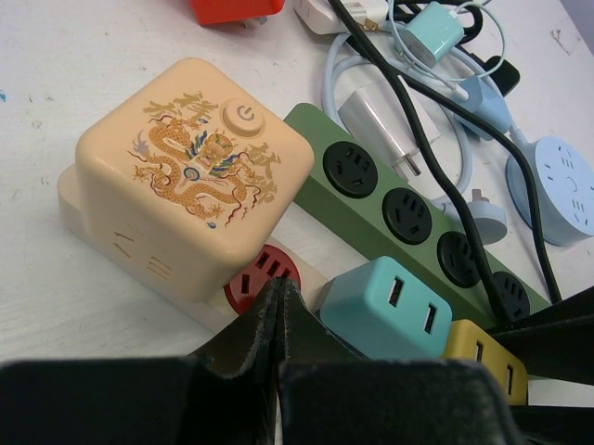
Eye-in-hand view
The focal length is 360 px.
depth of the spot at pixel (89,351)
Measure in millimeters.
149 mm.
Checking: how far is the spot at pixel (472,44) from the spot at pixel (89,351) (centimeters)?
44.8 cm.
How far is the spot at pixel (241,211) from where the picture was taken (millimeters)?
106 mm.
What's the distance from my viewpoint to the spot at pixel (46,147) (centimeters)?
16.9 cm.
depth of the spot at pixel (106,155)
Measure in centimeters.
9.6 cm.
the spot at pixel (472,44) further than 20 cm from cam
Yes.
